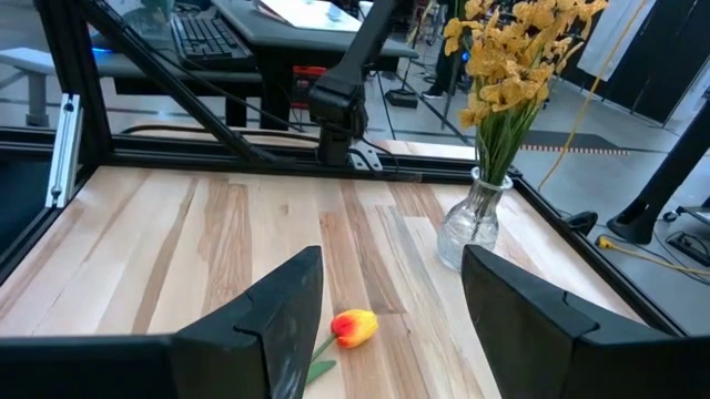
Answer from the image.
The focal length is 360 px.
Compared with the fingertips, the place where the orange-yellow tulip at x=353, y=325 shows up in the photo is lower.
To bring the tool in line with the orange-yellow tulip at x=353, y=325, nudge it left.
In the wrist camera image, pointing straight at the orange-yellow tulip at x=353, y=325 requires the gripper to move down.
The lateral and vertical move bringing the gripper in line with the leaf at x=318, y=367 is 0.050 m left and 0.209 m down.
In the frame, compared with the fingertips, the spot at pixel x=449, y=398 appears lower.
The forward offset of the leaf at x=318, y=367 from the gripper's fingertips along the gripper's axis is 0.163 m.
